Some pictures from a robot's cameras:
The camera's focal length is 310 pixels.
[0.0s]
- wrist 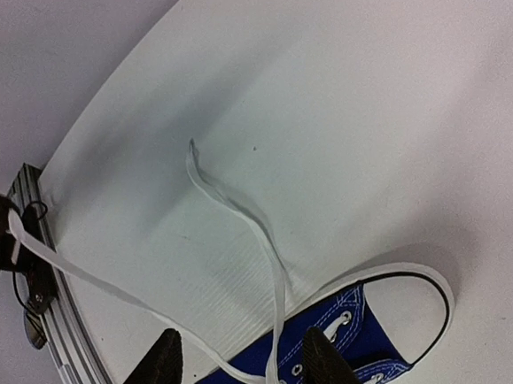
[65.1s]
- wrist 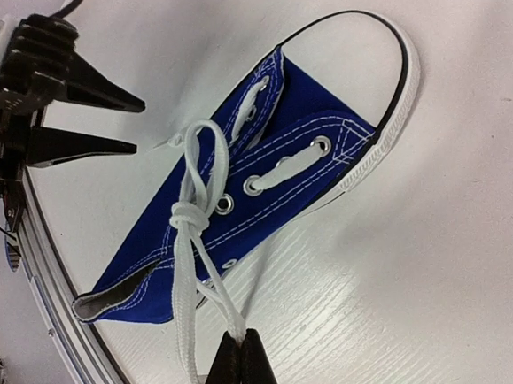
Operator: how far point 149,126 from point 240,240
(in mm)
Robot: 154 millimeters.
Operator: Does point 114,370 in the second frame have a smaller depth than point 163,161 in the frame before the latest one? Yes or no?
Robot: Yes.
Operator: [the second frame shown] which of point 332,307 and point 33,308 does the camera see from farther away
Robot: Point 33,308.
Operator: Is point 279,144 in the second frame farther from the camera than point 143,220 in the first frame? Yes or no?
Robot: No.
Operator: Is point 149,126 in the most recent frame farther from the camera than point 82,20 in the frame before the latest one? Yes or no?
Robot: No.
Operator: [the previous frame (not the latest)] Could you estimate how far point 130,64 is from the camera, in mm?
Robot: 459 millimeters.
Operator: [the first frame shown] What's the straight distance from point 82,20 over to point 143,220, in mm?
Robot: 351 millimeters.
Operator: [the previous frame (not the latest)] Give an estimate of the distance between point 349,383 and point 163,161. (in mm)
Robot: 336 millimeters.
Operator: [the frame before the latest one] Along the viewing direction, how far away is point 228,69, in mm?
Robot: 356 millimeters.
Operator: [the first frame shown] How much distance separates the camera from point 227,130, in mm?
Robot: 329 millimeters.
